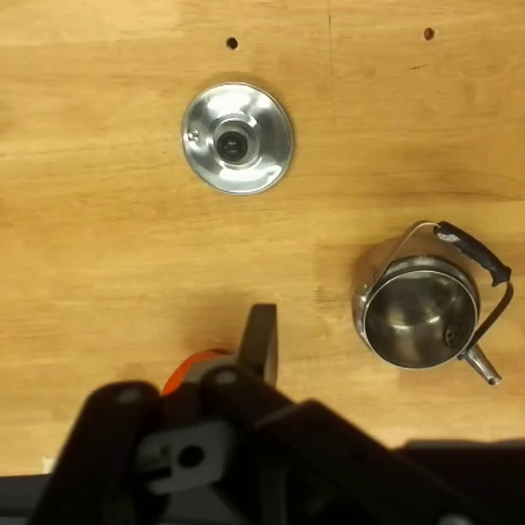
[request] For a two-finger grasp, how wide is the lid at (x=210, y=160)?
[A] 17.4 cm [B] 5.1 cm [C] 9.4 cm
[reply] C
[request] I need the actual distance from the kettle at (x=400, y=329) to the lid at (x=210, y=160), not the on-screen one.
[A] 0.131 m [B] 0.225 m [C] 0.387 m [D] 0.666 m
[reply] B
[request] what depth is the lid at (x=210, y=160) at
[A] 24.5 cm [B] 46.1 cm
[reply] B
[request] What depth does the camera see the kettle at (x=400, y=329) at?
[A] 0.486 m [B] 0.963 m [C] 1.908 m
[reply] A
